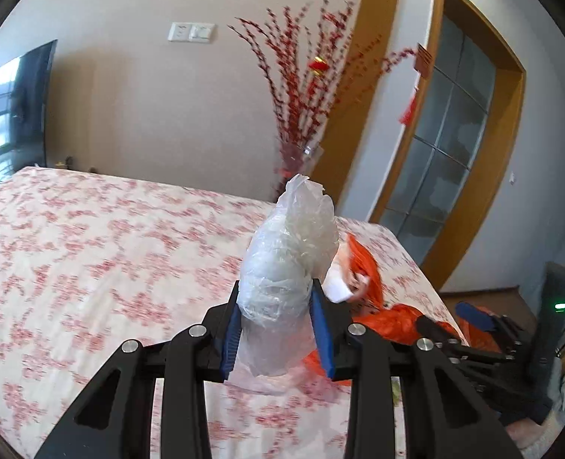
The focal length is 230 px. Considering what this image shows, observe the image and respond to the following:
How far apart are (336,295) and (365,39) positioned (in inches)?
37.28

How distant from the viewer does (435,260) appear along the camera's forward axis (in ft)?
5.298

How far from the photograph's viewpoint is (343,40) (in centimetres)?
64.0

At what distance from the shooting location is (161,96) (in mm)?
700

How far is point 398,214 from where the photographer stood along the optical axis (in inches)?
58.41

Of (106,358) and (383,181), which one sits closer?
(106,358)

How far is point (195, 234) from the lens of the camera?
1.189 feet

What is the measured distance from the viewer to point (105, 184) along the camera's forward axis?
0.415 meters

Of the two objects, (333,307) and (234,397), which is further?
(234,397)

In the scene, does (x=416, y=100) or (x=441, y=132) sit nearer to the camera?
(x=416, y=100)

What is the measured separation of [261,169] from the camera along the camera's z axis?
3.031 ft

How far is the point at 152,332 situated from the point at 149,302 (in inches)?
1.70

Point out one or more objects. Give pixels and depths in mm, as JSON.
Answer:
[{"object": "desk", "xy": [92, 247], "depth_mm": 257}]

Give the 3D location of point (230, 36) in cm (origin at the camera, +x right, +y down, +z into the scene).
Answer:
(-18.8, -71.1, 61.3)

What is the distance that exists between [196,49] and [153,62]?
182 mm

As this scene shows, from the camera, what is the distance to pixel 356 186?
1.001m

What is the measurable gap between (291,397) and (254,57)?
3.105 feet

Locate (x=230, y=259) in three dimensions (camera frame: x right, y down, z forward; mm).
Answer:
(-77, 45, 336)
